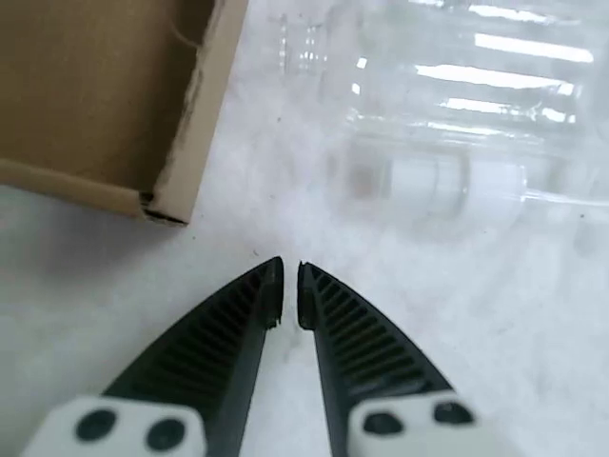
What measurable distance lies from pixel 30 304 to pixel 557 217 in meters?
0.18

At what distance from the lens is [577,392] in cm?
14.9

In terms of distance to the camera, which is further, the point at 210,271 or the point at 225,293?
the point at 210,271

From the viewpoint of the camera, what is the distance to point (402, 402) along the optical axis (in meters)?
0.08

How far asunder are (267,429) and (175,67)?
0.12 metres

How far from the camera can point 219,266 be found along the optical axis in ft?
0.46

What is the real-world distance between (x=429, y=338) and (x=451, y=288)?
0.060ft

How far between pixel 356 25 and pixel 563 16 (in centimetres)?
7.8

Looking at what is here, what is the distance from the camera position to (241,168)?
0.14m

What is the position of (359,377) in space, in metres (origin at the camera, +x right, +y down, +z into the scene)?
(0.009, 0.030, 0.088)

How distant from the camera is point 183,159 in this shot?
9.7 centimetres

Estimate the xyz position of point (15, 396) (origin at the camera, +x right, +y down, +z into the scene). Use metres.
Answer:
(-0.091, 0.051, 0.130)

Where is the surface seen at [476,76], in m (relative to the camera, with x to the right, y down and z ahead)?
(0.057, -0.054, 0.152)

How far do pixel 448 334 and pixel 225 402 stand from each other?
3.52 inches

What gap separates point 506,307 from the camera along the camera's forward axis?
0.15 metres

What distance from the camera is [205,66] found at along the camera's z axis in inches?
3.51

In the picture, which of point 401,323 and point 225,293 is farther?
point 401,323

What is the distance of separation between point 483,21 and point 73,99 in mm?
143

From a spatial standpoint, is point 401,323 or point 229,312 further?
point 401,323

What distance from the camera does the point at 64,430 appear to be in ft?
0.23

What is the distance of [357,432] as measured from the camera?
72 mm
